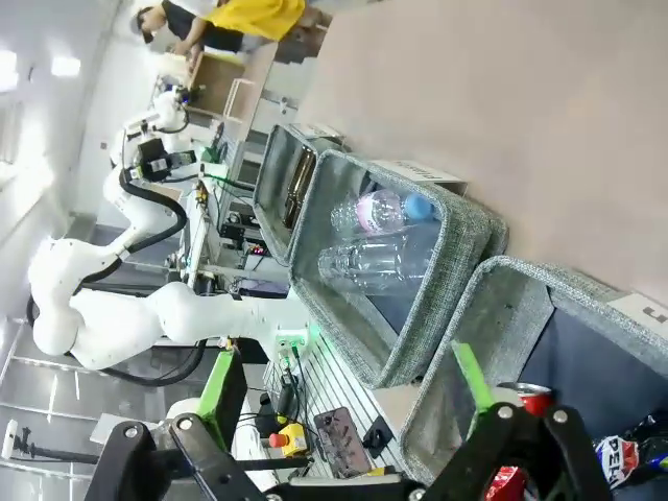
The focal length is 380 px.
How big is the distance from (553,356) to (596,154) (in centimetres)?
18.7

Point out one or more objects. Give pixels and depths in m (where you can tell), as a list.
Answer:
- Can basket (491,314): 0.315 m
- red can (508,483)

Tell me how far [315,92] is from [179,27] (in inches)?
78.77

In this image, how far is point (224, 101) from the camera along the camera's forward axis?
7.825 feet

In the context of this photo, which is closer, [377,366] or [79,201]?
[377,366]

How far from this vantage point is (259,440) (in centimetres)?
96.1

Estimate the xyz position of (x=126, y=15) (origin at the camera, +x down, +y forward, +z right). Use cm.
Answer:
(-341.6, 394.6, -292.8)

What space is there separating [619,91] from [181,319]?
87.2 centimetres

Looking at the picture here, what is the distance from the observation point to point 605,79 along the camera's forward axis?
0.26m

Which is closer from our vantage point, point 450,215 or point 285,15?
point 450,215

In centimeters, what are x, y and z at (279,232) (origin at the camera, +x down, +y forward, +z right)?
(-5.4, 78.1, -11.7)

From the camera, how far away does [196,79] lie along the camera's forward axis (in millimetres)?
2263

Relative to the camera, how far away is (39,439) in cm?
204.4

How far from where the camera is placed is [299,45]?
2222 millimetres

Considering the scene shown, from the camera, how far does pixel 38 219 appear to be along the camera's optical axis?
3.20 metres

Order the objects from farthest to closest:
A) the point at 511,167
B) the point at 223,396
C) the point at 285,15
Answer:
the point at 285,15
the point at 511,167
the point at 223,396

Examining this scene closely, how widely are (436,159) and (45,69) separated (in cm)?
381.0

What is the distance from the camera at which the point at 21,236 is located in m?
2.78
